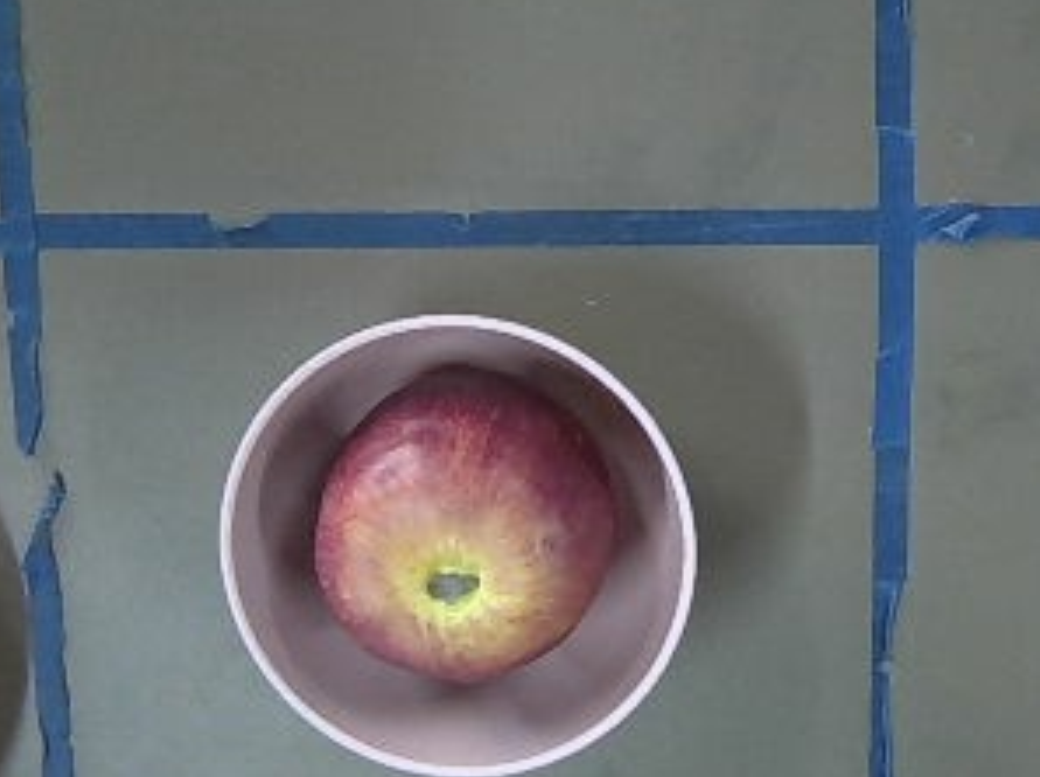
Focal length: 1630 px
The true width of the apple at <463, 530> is 8 cm.
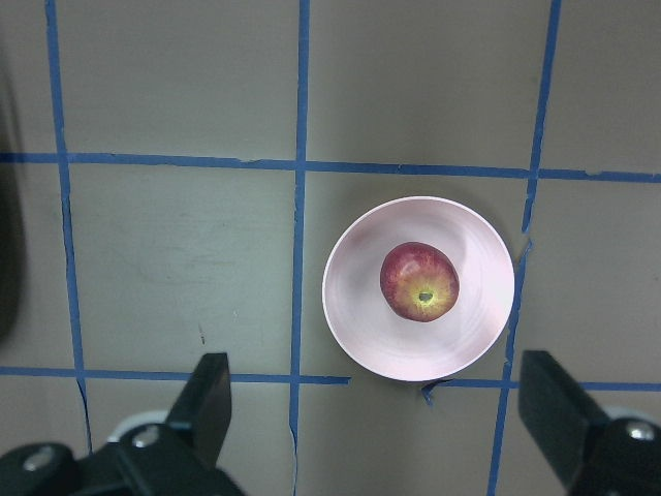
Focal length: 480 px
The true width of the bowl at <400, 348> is 19 cm.
